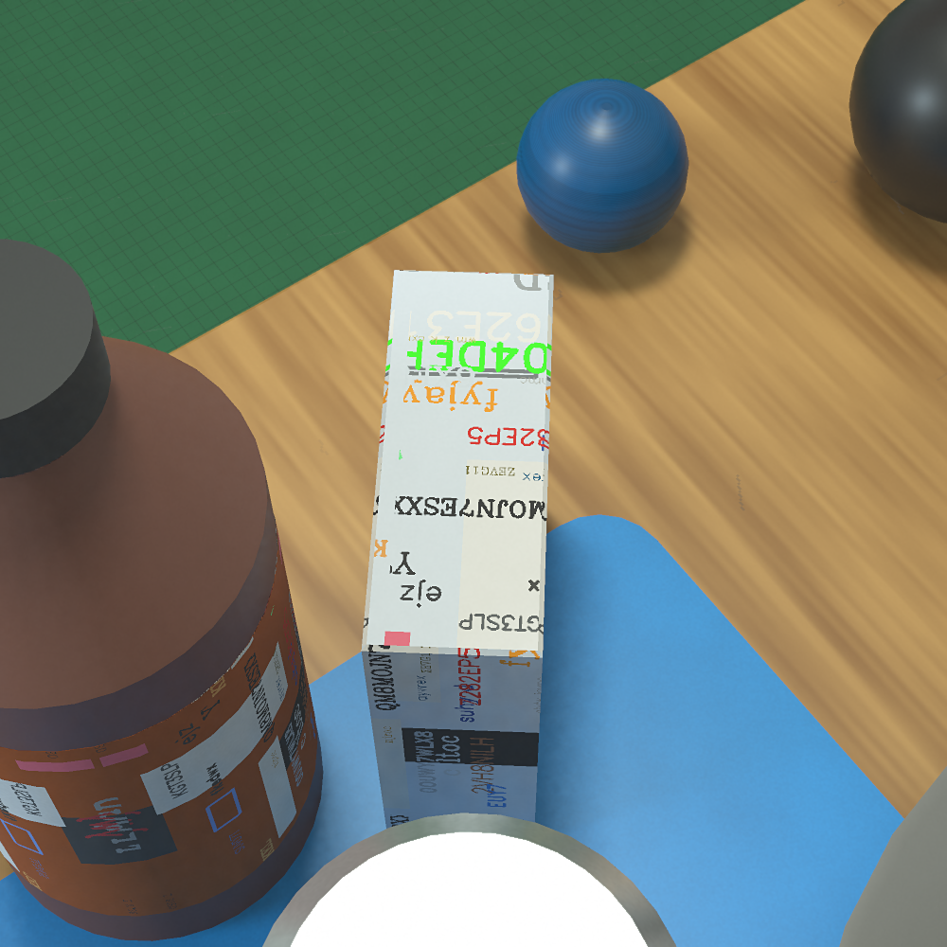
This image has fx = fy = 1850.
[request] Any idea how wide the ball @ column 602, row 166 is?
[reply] 3.9 cm
